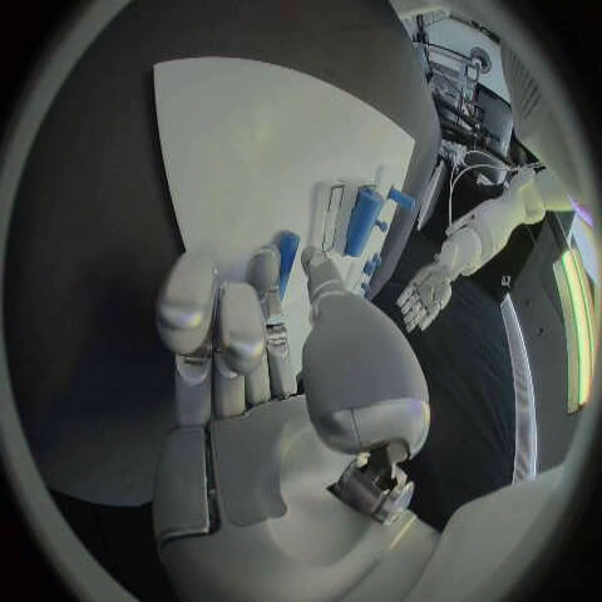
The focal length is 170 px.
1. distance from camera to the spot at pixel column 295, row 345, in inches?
10.3 inches
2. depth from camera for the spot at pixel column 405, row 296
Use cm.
38.7 centimetres
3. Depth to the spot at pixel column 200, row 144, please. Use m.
0.061 metres
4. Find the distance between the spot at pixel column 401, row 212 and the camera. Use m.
0.374 metres
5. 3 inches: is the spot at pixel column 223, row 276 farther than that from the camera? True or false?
true
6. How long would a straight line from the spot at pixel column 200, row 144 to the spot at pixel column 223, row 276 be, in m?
0.069 metres
